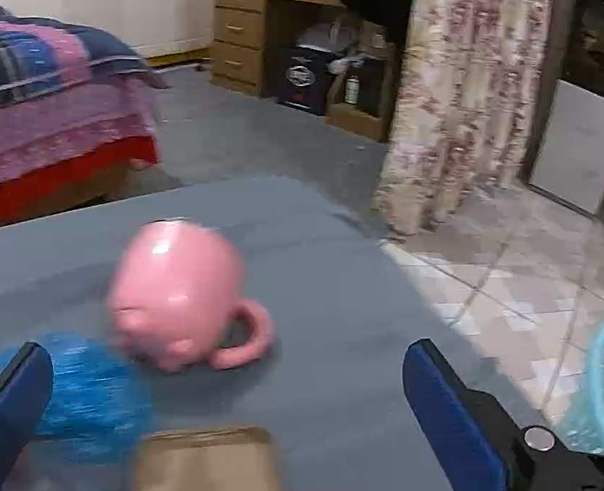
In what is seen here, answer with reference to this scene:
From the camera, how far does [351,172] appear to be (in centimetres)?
166.7

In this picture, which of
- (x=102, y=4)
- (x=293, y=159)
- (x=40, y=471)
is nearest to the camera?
(x=40, y=471)

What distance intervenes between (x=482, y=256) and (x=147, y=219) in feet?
3.840

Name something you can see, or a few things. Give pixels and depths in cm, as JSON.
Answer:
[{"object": "overturned pink mug", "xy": [182, 300], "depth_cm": 24.1}, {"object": "floral curtain", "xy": [463, 55], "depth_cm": 100.8}, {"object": "wooden desk", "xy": [262, 19], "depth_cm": 203.8}, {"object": "crumpled blue wrapper", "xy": [89, 407], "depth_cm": 19.2}]

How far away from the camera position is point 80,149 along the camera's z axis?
106.7 centimetres

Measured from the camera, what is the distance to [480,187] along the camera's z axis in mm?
1545

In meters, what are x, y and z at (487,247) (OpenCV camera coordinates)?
(0.603, 0.012, 1.349)

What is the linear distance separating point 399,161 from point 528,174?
104.0cm

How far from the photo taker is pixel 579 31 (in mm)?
1382

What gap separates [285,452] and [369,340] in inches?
4.17

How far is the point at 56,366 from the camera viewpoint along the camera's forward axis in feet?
0.634

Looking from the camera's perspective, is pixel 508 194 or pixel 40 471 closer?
pixel 40 471

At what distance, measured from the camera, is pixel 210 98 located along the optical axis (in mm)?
2240

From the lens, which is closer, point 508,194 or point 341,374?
point 341,374

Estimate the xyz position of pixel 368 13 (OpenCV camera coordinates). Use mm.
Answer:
(287, -884, 1544)

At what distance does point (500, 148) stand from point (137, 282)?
1517 millimetres

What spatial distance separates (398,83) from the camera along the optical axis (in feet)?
5.802

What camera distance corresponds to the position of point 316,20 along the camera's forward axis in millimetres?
2126
